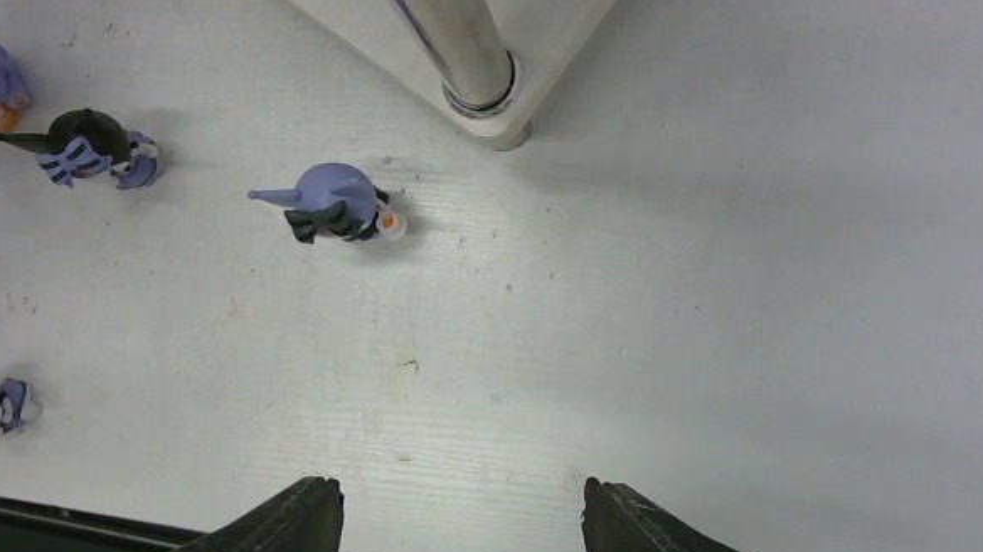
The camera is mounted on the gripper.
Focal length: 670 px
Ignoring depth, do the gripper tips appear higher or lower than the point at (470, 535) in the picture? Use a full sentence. In the picture, the gripper tips appear higher than the point at (470, 535).
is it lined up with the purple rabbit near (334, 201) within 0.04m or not no
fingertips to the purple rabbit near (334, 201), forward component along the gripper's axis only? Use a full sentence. Only counting the approach direction, the purple rabbit near (334, 201) is forward of the fingertip plane by 0.154m.
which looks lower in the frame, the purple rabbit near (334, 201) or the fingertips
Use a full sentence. In the frame, the fingertips appear lower than the purple rabbit near (334, 201).
